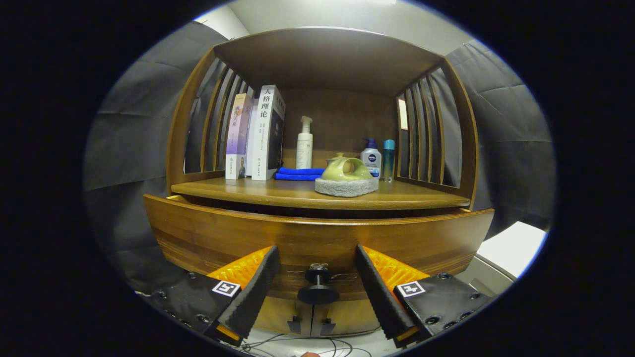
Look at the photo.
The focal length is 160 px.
Q: The desk at 278,194 vs the folded blue cloth at 297,172, which is nearer the lens? Answer in a sentence.
A: The desk sits closer.
Q: In this image, is pixel 206,190 over 40 centimeters away from the camera? Yes or no?
A: No.
Q: Estimate the camera's range to the drawer at 223,233. Give it in centimeters. Answer in a sentence.
A: It's about 14.9 centimeters away.
